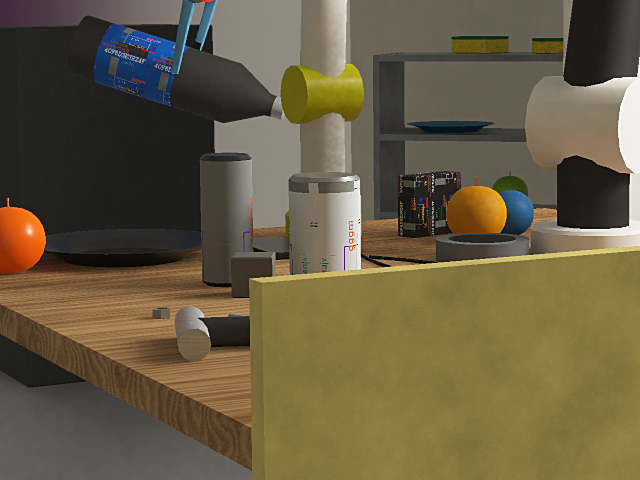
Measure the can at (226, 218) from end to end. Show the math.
Real span ≈ 13.5 cm
Endpoints: (226, 153), (226, 286)
Span in the image = 286 - 153 = 133 px
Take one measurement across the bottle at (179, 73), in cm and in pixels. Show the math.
Real span ≈ 8.5 cm
Endpoints: (169, 105), (188, 47)
Span in the image = √((188 - 169)² + (105 - 47)²) = 61 px
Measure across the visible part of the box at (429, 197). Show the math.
Real span ≈ 7.8 cm
Endpoints: (429, 172), (429, 235)
Span in the image = 235 - 172 = 63 px
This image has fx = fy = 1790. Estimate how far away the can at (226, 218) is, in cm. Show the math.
Depth = focal length × real span / span in the image = 1790 × 13.5 / 133 = 181.7 cm
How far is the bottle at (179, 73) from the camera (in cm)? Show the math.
Depth = focal length × real span / span in the image = 1790 × 8.5 / 61 = 249.4 cm
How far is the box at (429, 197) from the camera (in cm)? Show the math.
Depth = focal length × real span / span in the image = 1790 × 7.8 / 63 = 221.6 cm
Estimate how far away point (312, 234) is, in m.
1.824
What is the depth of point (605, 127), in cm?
194.0
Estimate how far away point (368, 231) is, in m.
2.265
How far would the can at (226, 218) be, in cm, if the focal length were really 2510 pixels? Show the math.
Depth = focal length × real span / span in the image = 2510 × 13.5 / 133 = 254.8 cm
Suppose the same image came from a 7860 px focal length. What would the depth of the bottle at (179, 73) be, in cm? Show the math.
Depth = focal length × real span / span in the image = 7860 × 8.5 / 61 = 1095.2 cm
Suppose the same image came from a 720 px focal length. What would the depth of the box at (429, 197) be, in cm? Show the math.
Depth = focal length × real span / span in the image = 720 × 7.8 / 63 = 89.1 cm
